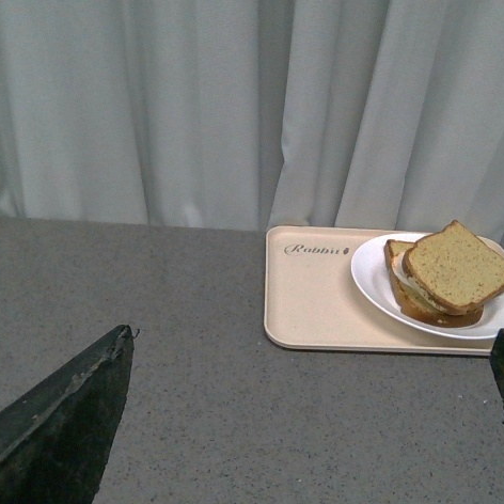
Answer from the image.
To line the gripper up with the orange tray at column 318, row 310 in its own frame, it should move 5 centimetres right and 25 centimetres down.
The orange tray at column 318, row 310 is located 44 centimetres from the end effector's fingertips.
